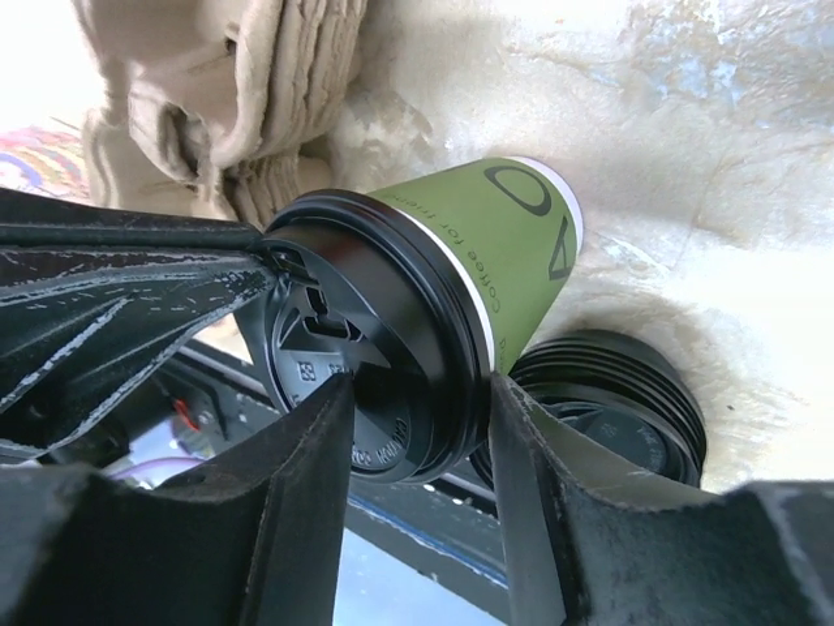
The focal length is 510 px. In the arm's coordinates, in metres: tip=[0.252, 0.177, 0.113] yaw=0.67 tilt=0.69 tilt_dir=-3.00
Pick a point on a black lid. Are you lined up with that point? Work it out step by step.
Black lid: at (366, 344)
Where the gripper would land if it went straight down: (422, 382)
Error right in the image ≈ -0.008 m
Error up in the image ≈ 0.019 m
Image right, in the arm's axes = (cos(yaw), sin(yaw)) = (cos(0.67), sin(0.67)) = (0.784, 0.621)
Image up, in the arm's axes = (-sin(yaw), cos(yaw)) = (-0.621, 0.784)
Move = error right × image right + error up × image up = -0.008 × (0.784, 0.621) + 0.019 × (-0.621, 0.784) = (-0.018, 0.010) m
Target = tip + move = (0.252, 0.177) + (-0.018, 0.010) = (0.234, 0.187) m
Distance to move = √((-0.018)² + 0.010²) = 0.021 m
Lined up (within 0.02 m)? 0.021 ≥ 0.02, so no
